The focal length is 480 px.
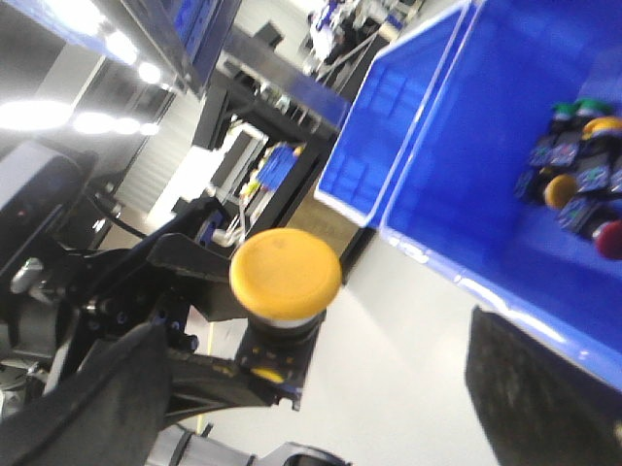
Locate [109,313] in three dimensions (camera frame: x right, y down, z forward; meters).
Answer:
(-0.089, 0.041, 0.215)

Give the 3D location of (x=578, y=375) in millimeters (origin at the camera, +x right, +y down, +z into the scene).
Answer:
(48, 27, 85)

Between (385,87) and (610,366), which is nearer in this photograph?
(610,366)

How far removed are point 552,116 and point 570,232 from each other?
0.174m

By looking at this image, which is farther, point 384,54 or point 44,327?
point 384,54

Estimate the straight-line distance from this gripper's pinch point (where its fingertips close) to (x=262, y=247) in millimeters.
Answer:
60

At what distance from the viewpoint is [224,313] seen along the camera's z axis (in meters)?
0.245

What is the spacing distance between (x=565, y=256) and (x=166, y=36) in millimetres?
456

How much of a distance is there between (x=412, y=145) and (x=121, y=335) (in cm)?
46.8

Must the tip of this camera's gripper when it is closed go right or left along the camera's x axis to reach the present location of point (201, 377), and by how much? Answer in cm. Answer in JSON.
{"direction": "left", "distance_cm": 4.4}

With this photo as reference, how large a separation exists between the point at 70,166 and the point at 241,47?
82.0cm

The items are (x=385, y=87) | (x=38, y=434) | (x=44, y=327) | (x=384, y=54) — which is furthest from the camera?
(x=385, y=87)

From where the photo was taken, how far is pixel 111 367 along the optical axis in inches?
3.55

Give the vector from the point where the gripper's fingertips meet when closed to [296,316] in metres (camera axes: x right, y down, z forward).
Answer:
(-0.007, -0.001, 0.038)

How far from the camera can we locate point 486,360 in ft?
0.343

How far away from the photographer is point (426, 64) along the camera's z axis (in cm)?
86.8

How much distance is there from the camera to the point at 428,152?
1.858ft

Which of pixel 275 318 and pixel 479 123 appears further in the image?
pixel 479 123

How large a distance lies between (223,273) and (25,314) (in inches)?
3.66

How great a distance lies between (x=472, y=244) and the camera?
59.1 centimetres

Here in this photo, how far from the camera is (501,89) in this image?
56.8cm

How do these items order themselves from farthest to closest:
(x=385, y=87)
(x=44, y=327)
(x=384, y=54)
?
(x=385, y=87) > (x=384, y=54) > (x=44, y=327)

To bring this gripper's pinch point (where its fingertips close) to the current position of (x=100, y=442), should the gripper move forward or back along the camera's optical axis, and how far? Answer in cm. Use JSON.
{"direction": "back", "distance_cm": 3.4}

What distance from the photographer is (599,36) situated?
1.801ft

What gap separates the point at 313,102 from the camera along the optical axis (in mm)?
1026

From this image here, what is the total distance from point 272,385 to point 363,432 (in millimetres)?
1395

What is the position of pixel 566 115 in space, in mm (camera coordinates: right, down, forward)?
(292, -121, 546)
